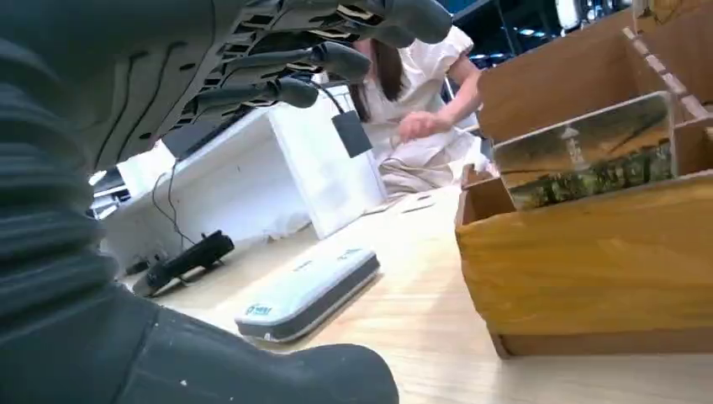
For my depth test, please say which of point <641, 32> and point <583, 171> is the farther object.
point <641, 32>
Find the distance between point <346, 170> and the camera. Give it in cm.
~67.4 cm
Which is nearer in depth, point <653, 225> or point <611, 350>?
point <653, 225>
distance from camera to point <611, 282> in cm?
~14.5 cm
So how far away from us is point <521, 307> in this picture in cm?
~16.5 cm
